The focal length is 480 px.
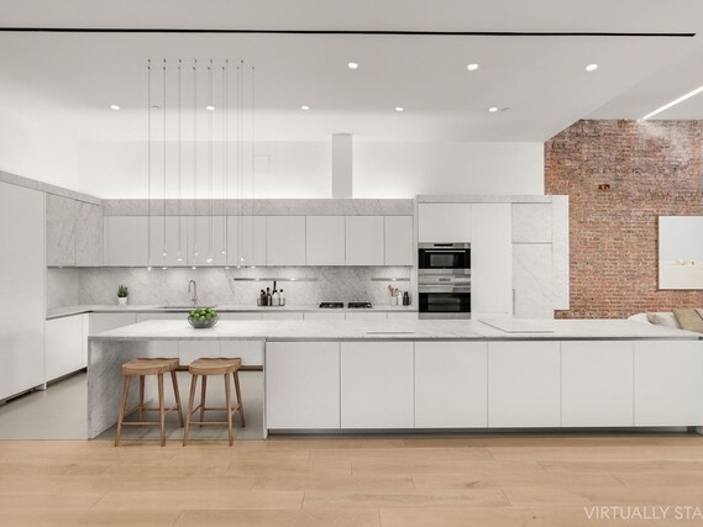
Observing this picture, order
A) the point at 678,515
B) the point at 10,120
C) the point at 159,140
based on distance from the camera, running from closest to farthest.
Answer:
1. the point at 678,515
2. the point at 10,120
3. the point at 159,140

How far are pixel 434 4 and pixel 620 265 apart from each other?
578 centimetres

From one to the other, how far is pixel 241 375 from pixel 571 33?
206 inches

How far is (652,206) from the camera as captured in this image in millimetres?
7488

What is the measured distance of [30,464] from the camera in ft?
11.0

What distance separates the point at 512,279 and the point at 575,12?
377cm

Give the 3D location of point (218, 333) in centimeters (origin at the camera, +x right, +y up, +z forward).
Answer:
(-108, -57, 389)

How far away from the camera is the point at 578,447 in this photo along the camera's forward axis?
142 inches

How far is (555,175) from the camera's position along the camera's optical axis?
7370mm

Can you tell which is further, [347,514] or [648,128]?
[648,128]

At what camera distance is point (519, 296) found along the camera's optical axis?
6621 mm

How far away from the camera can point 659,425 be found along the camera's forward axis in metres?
3.79

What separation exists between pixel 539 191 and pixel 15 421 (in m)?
7.03

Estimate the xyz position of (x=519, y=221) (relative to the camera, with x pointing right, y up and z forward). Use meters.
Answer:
(2.33, 0.58, 6.60)

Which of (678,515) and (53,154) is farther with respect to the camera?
(53,154)

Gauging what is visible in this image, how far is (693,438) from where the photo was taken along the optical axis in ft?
12.3

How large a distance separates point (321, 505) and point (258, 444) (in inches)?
43.4

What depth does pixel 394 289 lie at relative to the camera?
680 centimetres

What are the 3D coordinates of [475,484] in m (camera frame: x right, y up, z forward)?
(0.78, -1.39, 3.00)

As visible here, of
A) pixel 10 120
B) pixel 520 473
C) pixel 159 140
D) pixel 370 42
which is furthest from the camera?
pixel 159 140

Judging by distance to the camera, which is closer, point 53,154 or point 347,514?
point 347,514

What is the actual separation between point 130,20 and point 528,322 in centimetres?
418

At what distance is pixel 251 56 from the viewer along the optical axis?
13.8 ft
